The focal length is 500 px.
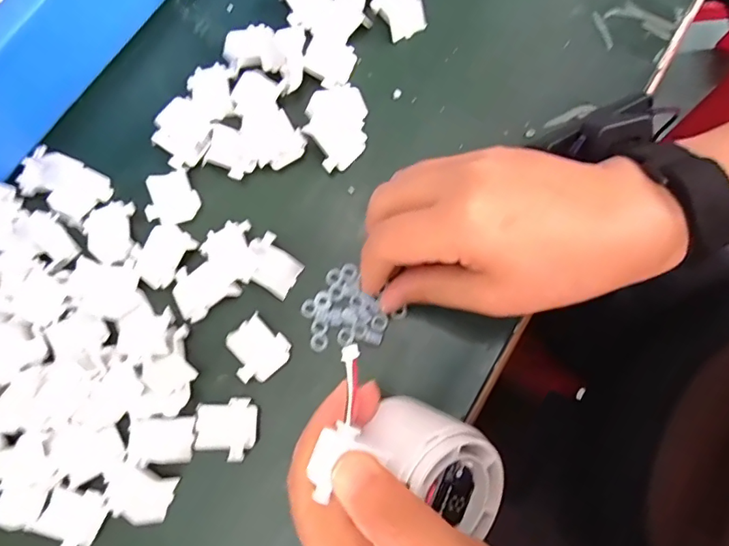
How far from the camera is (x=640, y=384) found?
1.299 feet

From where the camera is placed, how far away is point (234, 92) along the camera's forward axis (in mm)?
314

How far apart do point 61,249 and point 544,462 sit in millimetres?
378

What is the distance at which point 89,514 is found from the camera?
0.855 ft

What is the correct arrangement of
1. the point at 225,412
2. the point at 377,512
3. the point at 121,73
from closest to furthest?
1. the point at 377,512
2. the point at 225,412
3. the point at 121,73

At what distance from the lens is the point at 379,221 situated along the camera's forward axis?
236mm

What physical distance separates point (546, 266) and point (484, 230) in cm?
3.6

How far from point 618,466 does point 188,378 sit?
0.33m

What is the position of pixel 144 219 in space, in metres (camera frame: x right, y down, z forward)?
(-0.129, -0.031, 0.296)

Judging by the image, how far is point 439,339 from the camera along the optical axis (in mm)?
280

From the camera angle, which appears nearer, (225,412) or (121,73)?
(225,412)

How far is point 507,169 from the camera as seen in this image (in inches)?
8.51

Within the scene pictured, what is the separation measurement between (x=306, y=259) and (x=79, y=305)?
0.431 ft

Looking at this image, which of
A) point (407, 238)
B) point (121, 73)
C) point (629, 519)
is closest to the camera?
point (407, 238)

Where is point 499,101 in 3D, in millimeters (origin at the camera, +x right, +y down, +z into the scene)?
(82, -105, 307)

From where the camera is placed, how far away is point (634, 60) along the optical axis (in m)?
0.30

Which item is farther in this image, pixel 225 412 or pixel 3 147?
pixel 3 147

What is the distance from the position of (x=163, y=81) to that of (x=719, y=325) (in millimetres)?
424

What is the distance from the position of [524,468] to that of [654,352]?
5.39 inches

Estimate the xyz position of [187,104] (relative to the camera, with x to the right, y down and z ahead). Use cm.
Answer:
(-10.7, -10.2, 30.5)

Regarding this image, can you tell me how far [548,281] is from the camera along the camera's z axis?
21.9 cm

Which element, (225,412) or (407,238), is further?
(225,412)

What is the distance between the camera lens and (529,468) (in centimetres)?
40.5
